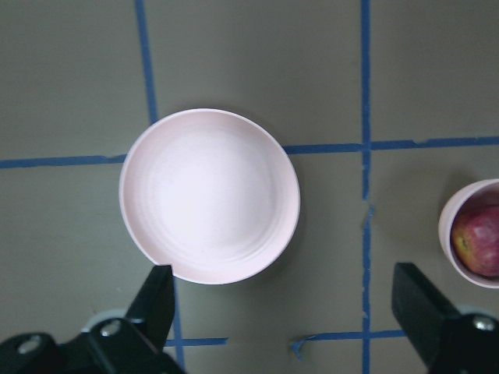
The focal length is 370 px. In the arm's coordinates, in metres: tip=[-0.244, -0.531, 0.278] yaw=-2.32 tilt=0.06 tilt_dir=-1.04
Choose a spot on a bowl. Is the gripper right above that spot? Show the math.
Bowl: pixel (475, 190)
Spot straight below the gripper: (267, 185)
Offset right in the image ≈ 0.216 m
Offset up in the image ≈ -0.004 m
Image right, in the arm's axes = (cos(yaw), sin(yaw)) = (cos(-2.32), sin(-2.32)) = (-0.681, -0.732)
Image up, in the arm's axes = (-sin(yaw), cos(yaw)) = (0.732, -0.681)
Move = offset right · image right + offset up · image up = 0.216 · (-0.681, -0.732) + (-0.004) · (0.732, -0.681) = (-0.150, -0.155) m
Goal = tip + move = (-0.244, -0.531) + (-0.150, -0.155) = (-0.394, -0.686) m
Distance to move = √((-0.150)² + (-0.155)²) = 0.216 m
Lined up (within 0.02 m)? 0.216 ≥ 0.02, so no
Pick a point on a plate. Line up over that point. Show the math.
Plate: pixel (210, 188)
Spot straight below the gripper: (267, 185)
Offset right in the image ≈ -0.065 m
Offset up in the image ≈ -0.003 m
Image right, in the arm's axes = (cos(yaw), sin(yaw)) = (cos(-2.32), sin(-2.32)) = (-0.681, -0.732)
Image up, in the arm's axes = (-sin(yaw), cos(yaw)) = (0.732, -0.681)
Move = offset right · image right + offset up · image up = -0.065 · (-0.681, -0.732) + (-0.003) · (0.732, -0.681) = (0.042, 0.050) m
Goal = tip + move = (-0.244, -0.531) + (0.042, 0.050) = (-0.202, -0.481) m
Distance to move = √(0.042² + 0.050²) = 0.065 m
Lined up already (within 0.02 m)? 0.065 ≥ 0.02, so no
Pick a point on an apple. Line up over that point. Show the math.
Apple: pixel (475, 226)
Spot straight below the gripper: (267, 185)
Offset right in the image ≈ 0.219 m
Offset up in the image ≈ -0.041 m
Image right, in the arm's axes = (cos(yaw), sin(yaw)) = (cos(-2.32), sin(-2.32)) = (-0.681, -0.732)
Image up, in the arm's axes = (-sin(yaw), cos(yaw)) = (0.732, -0.681)
Move = offset right · image right + offset up · image up = 0.219 · (-0.681, -0.732) + (-0.041) · (0.732, -0.681) = (-0.179, -0.132) m
Goal = tip + move = (-0.244, -0.531) + (-0.179, -0.132) = (-0.423, -0.663) m
Distance to move = √((-0.179)² + (-0.132)²) = 0.222 m
Lined up already (within 0.02 m)? 0.222 ≥ 0.02, so no
